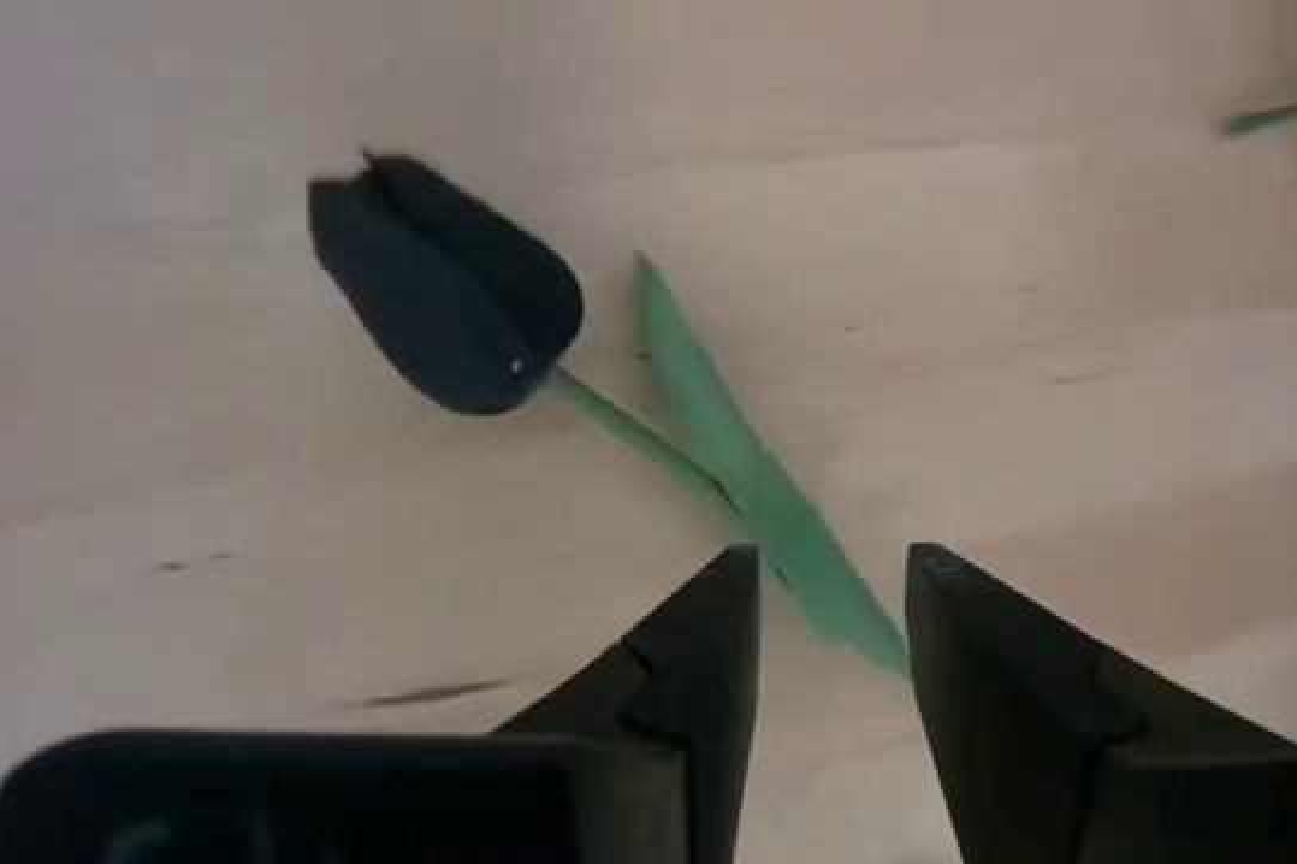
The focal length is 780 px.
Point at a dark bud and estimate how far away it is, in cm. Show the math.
Pixel: (458, 287)
Edges: (308, 186), (550, 368)
Size in the image = sqrt((550 - 308)**2 + (368 - 186)**2) = 303 px
True size ~ 4.6 cm
Depth = focal length * true size / size in the image = 780 * 4.6 / 303 = 11.8 cm
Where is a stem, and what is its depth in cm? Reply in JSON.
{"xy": [581, 395], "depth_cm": 15.9}
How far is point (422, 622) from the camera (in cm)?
15.8
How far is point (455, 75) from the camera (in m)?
0.143
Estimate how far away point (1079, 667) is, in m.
0.069
